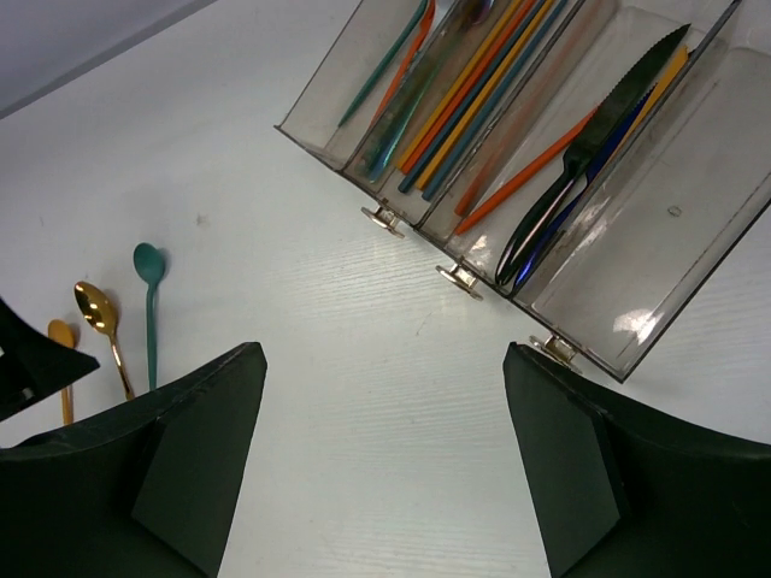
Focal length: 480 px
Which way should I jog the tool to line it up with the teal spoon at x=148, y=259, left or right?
Left.

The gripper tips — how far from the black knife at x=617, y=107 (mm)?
282 millimetres.

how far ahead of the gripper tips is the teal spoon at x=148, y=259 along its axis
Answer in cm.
27.0 centimetres.

